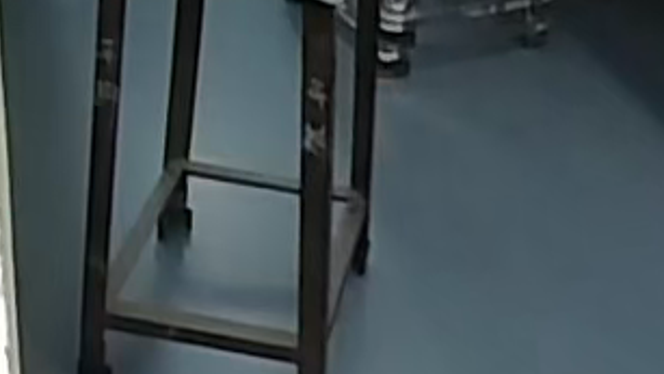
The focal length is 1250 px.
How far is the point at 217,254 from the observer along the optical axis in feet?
5.156

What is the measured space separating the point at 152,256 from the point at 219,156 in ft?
0.508

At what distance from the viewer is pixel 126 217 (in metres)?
1.513

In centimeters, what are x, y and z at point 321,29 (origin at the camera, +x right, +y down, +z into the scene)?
(-1.0, -13.9, 109.2)

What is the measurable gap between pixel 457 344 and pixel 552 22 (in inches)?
25.32

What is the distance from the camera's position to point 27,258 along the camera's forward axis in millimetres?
1289

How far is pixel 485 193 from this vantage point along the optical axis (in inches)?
71.82

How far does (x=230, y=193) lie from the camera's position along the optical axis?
1.548m

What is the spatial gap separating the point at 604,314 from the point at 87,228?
2.631 feet

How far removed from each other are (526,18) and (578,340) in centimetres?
54.9

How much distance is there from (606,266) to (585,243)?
0.045 m

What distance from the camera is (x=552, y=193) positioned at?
187.5 centimetres

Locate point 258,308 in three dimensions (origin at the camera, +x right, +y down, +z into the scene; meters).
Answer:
(-0.094, 0.153, 1.581)

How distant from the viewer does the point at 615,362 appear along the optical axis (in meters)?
1.711

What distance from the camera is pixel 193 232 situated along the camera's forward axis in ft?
5.149

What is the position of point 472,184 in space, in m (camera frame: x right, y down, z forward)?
(0.202, -0.004, 1.830)

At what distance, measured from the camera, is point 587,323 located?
1745mm
